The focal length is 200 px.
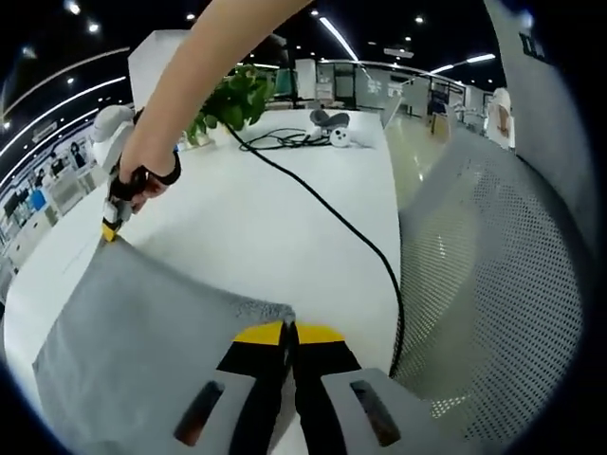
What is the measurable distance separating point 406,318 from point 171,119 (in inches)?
11.15

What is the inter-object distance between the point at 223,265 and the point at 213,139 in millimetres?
705

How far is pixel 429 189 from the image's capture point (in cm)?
23.8

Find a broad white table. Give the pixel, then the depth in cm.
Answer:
(284, 209), 31.2 cm

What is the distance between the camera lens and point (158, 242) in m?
0.26

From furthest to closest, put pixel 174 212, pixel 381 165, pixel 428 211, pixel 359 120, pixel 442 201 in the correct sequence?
pixel 359 120 → pixel 381 165 → pixel 174 212 → pixel 428 211 → pixel 442 201

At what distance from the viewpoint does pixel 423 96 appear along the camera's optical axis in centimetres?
402.3

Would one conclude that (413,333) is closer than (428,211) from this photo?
Yes

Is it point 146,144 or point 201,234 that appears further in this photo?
point 201,234

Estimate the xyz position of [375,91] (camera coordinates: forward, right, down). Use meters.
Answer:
(4.678, 2.389, -4.220)

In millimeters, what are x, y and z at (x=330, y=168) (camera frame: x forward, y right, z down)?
(430, 76, -139)

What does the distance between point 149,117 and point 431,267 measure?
0.31 m

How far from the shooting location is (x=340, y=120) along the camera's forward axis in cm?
65.7

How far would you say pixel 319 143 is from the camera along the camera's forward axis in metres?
0.57

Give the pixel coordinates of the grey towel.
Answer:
(142,332)

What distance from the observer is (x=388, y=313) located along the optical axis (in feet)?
0.55

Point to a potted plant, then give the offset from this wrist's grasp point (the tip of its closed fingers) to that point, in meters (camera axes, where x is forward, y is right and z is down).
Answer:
[233, 100], offset (0.407, -0.201, -0.475)

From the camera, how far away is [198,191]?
0.38 meters

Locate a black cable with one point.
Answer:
(354, 229)

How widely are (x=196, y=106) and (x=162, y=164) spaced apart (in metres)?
0.07

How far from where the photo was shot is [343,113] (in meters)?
0.65
